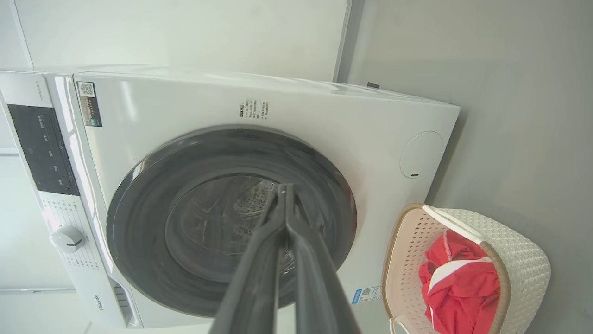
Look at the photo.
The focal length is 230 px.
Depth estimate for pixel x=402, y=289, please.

The z-distance from the camera to pixel x=402, y=289 is 54.5 cm.

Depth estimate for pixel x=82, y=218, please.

The z-distance from the camera to pixel x=82, y=218 is 44.3 cm.

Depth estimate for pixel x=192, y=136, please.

The z-distance from the camera to pixel x=192, y=136 is 36.6 cm.

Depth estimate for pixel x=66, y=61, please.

The z-distance from the camera to pixel x=66, y=61 is 78.4 cm.

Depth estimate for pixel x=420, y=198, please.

The z-distance from the camera to pixel x=420, y=198 is 54.3 cm.

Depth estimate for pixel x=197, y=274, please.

The z-distance from the camera to pixel x=197, y=274 is 54.1 cm.

